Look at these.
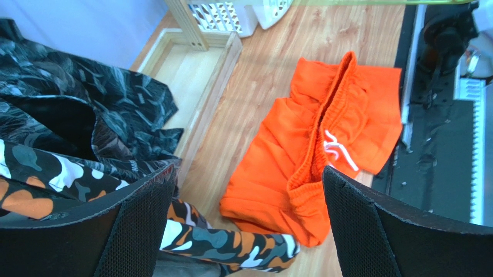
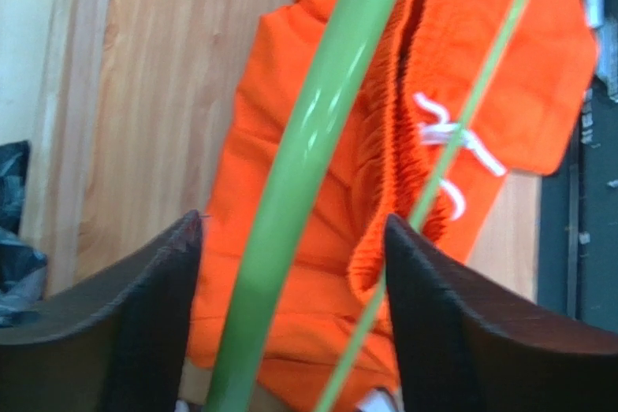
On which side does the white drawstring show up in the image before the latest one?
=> right
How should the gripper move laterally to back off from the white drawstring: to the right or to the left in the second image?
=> left
